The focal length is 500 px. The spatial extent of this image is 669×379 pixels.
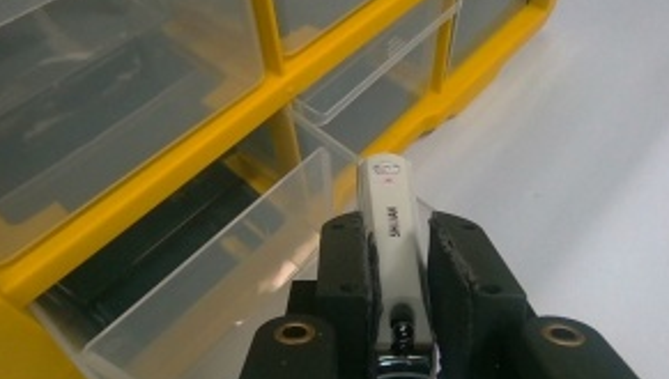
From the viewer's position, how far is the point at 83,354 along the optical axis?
0.158 metres

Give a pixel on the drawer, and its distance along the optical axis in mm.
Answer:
(212,281), 192 mm

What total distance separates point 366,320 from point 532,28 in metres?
0.354

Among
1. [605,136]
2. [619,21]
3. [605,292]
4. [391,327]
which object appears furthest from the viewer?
[619,21]

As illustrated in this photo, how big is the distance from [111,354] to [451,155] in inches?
9.21

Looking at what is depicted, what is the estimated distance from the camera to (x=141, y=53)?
0.153 meters

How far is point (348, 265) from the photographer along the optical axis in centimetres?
8.6

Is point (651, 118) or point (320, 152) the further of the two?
point (651, 118)

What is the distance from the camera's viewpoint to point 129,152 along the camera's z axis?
167mm

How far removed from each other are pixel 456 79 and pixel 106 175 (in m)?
0.240

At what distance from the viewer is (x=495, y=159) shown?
0.323m

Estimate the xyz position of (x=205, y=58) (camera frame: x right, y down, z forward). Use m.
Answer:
(-0.043, -0.043, 0.171)

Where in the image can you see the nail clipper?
(389, 228)

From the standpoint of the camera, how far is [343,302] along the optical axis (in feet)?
0.251

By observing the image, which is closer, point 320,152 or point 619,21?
point 320,152

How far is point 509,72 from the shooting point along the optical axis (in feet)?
1.219

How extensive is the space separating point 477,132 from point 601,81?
107 millimetres

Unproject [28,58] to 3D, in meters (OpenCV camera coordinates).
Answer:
(-0.076, -0.032, 0.129)

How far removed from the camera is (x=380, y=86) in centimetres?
27.5
